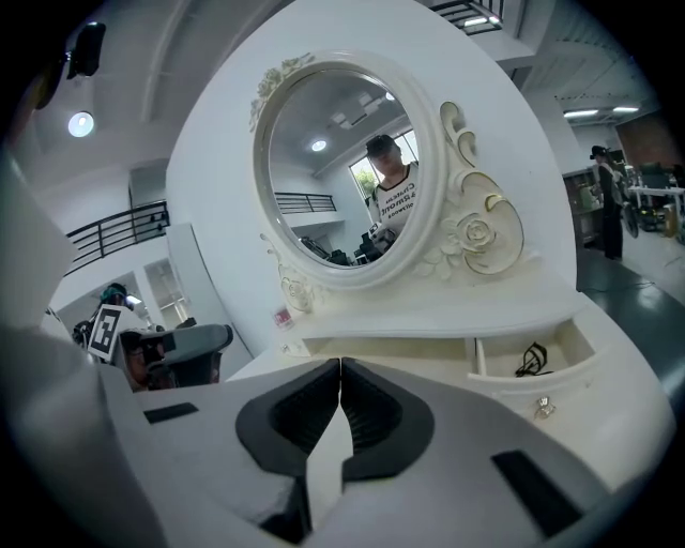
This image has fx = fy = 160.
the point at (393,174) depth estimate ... 11.6 in
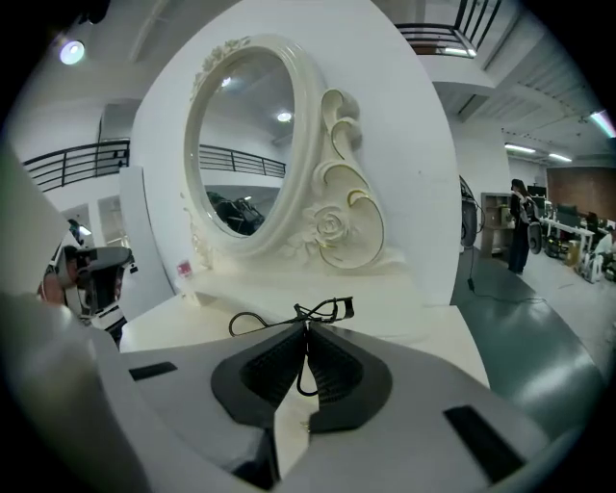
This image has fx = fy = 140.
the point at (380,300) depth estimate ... 7.3 in
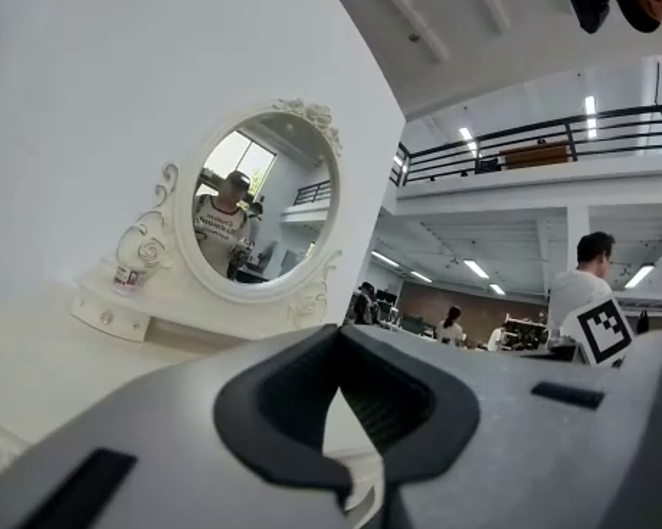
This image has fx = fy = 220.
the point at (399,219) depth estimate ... 143.2 in
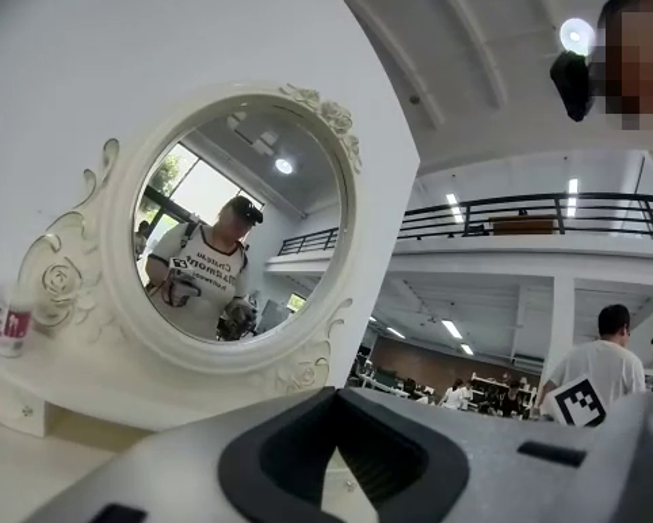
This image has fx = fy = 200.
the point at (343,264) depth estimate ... 20.8 in
